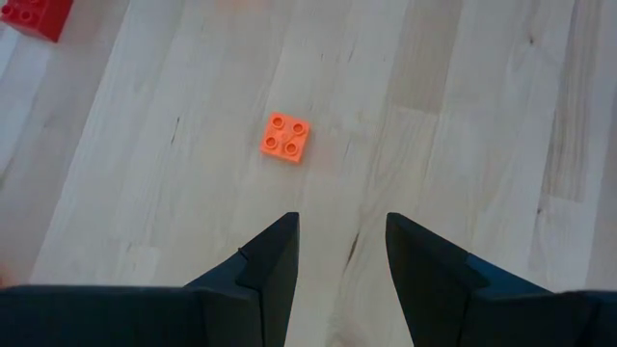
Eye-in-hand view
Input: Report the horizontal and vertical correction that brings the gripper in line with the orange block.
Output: Left by 2.8 centimetres; up by 0.8 centimetres
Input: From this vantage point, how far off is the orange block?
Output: 23.7 centimetres
